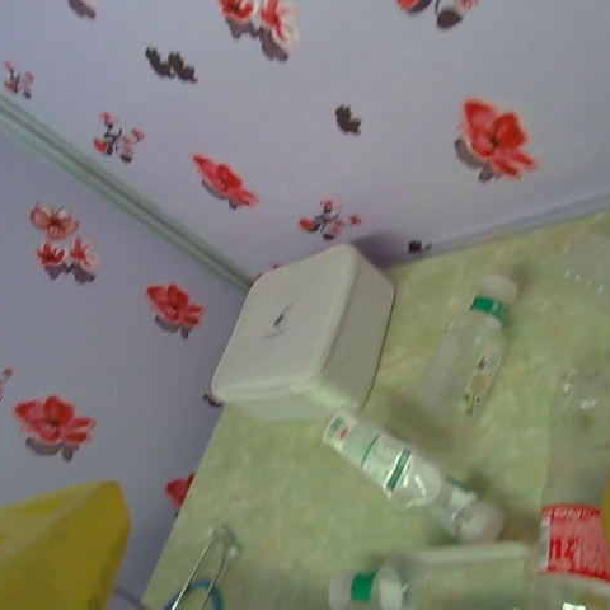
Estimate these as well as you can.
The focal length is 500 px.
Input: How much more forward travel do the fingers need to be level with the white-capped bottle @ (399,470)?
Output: 0.286 m.
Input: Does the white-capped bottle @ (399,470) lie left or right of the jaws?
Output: Right.
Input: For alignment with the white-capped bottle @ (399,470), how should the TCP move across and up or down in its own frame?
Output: Right by 0.040 m, down by 0.261 m.
